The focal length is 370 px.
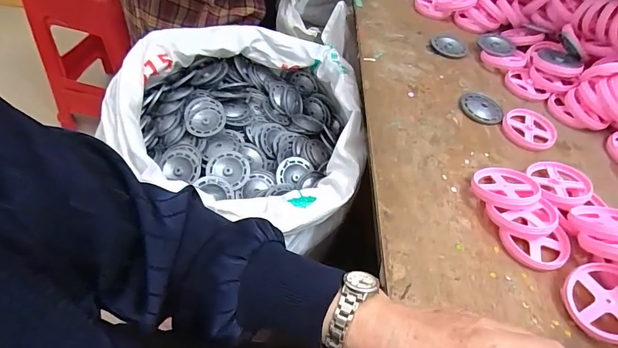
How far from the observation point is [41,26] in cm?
106.3

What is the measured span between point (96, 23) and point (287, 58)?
0.727 m

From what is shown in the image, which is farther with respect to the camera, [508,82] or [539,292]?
[508,82]

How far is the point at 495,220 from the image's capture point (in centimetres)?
36.1

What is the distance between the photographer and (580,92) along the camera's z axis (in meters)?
0.487

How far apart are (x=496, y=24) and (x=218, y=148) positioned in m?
0.512

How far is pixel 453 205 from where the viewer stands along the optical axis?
380 mm

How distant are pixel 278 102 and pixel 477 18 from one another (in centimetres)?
37.2

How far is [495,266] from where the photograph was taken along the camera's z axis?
340mm

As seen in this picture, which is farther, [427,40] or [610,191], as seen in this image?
[427,40]

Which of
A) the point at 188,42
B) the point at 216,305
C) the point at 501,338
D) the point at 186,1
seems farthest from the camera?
the point at 186,1

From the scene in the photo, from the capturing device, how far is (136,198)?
0.963ft

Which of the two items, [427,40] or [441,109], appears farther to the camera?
[427,40]

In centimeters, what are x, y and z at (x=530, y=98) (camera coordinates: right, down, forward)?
(31.5, -10.7, 51.6)

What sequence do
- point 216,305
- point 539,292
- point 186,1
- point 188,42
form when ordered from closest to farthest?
point 216,305 < point 539,292 < point 188,42 < point 186,1

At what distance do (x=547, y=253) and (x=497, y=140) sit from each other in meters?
0.155

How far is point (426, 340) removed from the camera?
0.781ft

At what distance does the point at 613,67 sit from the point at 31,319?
2.101 feet

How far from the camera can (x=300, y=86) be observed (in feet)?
2.169

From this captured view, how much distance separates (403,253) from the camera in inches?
13.32

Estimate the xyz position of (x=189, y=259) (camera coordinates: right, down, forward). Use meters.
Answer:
(-0.093, 0.067, 0.295)

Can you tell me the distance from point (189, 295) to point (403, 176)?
0.777ft

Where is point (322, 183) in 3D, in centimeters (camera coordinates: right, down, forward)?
(1.7, 1.1, 45.8)
